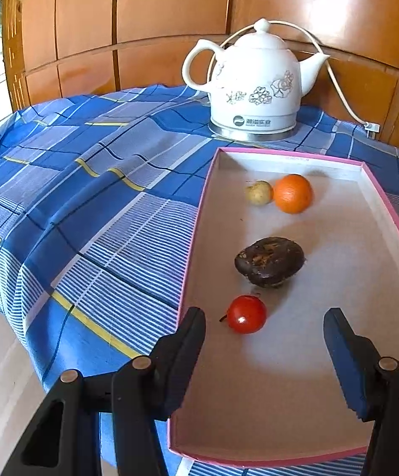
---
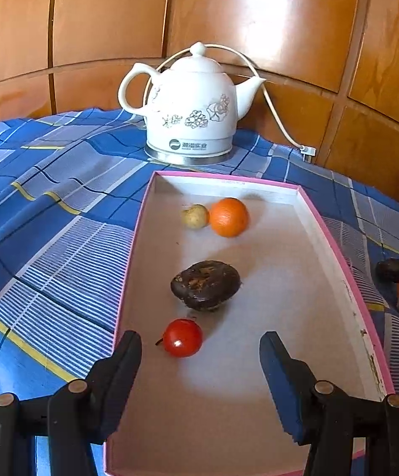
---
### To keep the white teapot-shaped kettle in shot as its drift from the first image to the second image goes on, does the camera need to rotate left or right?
Left.

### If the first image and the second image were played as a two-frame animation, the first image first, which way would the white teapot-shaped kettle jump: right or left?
Left.

